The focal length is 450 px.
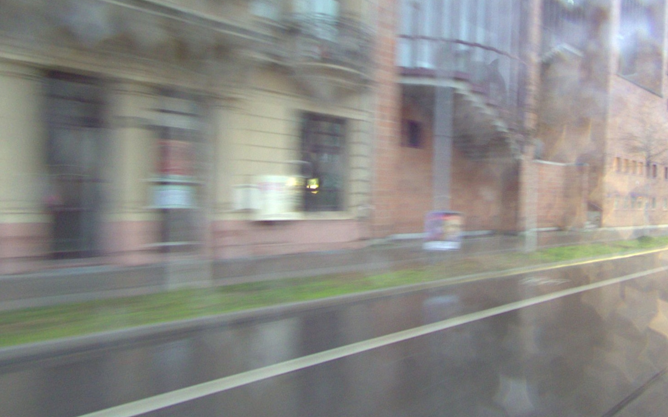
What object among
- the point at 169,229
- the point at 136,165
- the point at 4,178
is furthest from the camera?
the point at 169,229

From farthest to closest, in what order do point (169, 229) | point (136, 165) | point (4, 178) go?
1. point (169, 229)
2. point (136, 165)
3. point (4, 178)

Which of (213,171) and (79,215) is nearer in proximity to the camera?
(79,215)

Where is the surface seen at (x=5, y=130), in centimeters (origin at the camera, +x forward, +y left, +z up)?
(765, 537, 123)

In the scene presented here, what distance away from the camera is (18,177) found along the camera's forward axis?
7.76 meters

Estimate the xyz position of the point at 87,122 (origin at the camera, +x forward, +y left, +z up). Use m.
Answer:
(8.92, 4.72, 1.60)

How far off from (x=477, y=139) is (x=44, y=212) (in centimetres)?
1337

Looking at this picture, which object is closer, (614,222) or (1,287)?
(1,287)

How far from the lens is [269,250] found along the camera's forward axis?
10769 mm

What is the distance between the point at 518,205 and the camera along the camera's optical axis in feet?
60.2

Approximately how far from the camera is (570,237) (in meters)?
18.1

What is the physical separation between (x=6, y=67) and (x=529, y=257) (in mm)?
12007

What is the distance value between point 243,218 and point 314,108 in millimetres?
3301

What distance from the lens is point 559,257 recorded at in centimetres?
1224

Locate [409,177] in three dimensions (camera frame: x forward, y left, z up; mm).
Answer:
(15602, -2650, 1042)

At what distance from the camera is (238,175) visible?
10.4 meters

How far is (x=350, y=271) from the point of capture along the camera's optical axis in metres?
9.12

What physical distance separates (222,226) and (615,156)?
22.6 m

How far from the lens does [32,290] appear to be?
671cm

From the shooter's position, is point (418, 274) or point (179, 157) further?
point (179, 157)

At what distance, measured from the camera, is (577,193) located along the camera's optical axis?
22090mm

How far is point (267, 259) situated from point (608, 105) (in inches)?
849

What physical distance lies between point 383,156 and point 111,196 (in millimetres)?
7287
